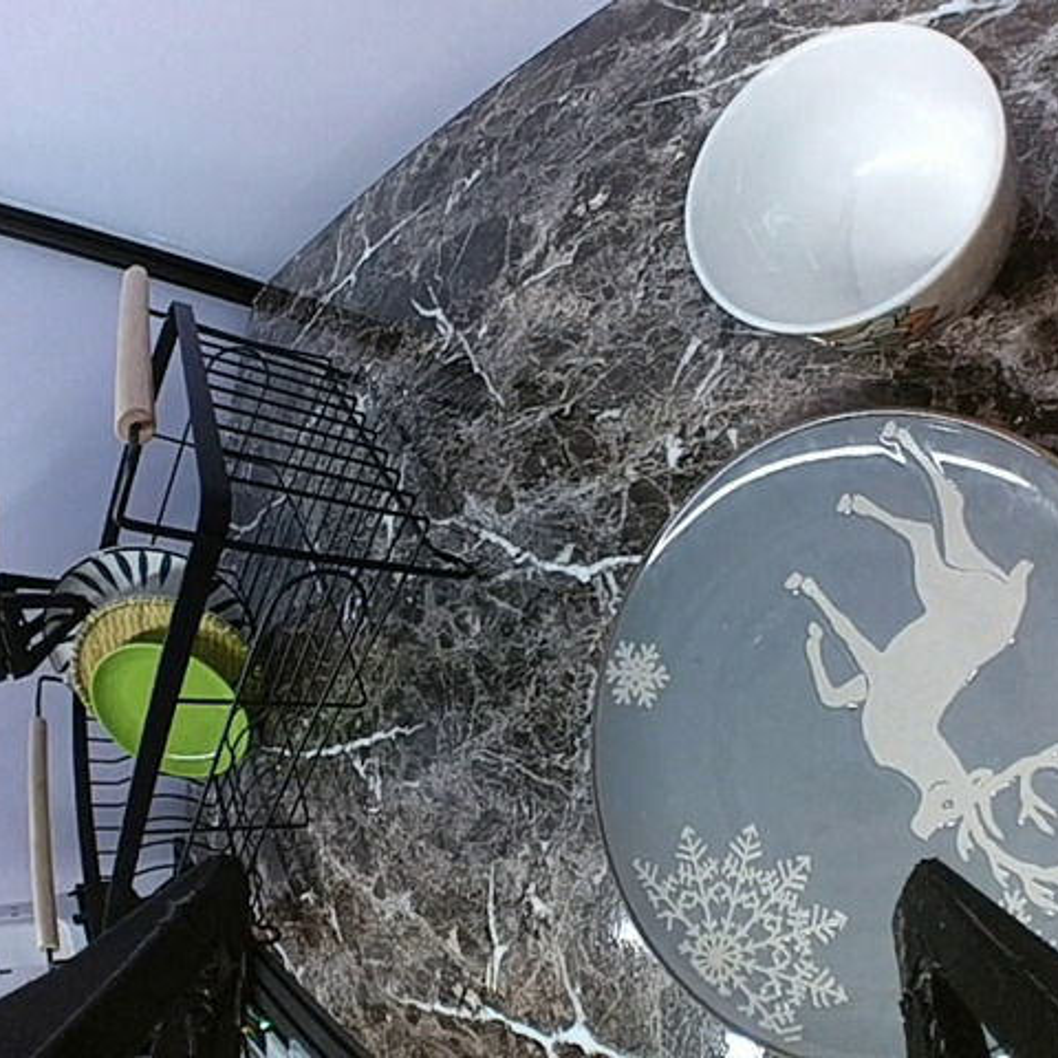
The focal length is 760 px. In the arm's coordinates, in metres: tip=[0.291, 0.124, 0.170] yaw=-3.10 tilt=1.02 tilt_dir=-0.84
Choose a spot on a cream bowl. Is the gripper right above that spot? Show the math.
Cream bowl: at (854, 181)
Going straight down, the gripper lands at: (952, 799)
Offset right in the picture ≈ 0.000 m
Offset up in the picture ≈ 0.215 m
Picture right, in the arm's axes = (cos(yaw), sin(yaw)) = (cos(-3.10), sin(-3.10)) = (-0.999, -0.042)
Picture up, in the arm's axes = (-sin(yaw), cos(yaw)) = (0.042, -0.999)
Move = offset right × picture right + offset up × picture up = 0.000 × (-0.999, -0.042) + 0.215 × (0.042, -0.999) = (0.009, -0.215) m
Goal = tip + move = (0.291, 0.124) + (0.009, -0.215) = (0.300, -0.091) m
Length of the move = √(0.009² + (-0.215)²) = 0.215 m
Lined up (within 0.02 m)? 0.215 ≥ 0.02, so no
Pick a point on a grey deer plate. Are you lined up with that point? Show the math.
Grey deer plate: at (898, 649)
Going straight down, the gripper lands at: (952, 799)
Offset right in the picture ≈ -0.016 m
Offset up in the picture ≈ 0.048 m
Picture right, in the arm's axes = (cos(yaw), sin(yaw)) = (cos(-3.10), sin(-3.10)) = (-0.999, -0.042)
Picture up, in the arm's axes = (-sin(yaw), cos(yaw)) = (0.042, -0.999)
Move = offset right × picture right + offset up × picture up = -0.016 × (-0.999, -0.042) + 0.048 × (0.042, -0.999) = (0.018, -0.047) m
Goal = tip + move = (0.291, 0.124) + (0.018, -0.047) = (0.309, 0.077) m
Length of the move = √(0.018² + (-0.047)²) = 0.050 m
Lined up (within 0.02 m)? 0.050 ≥ 0.02, so no
